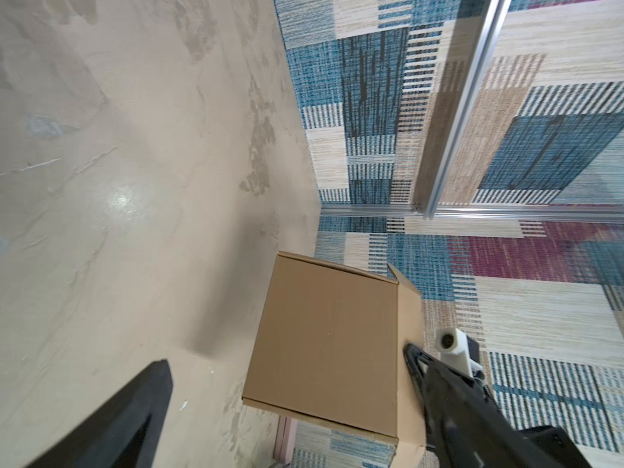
Input: How far in the gripper's pointing direction does the box at pixel (343, 316) lie beyond the fingertips?
A: 8.6 cm
B: 15.3 cm
Output: B
Input: Sideways distance, fingertips to the box at pixel (343, 316)?
A: right 4.9 cm
B: left 4.9 cm
Output: A
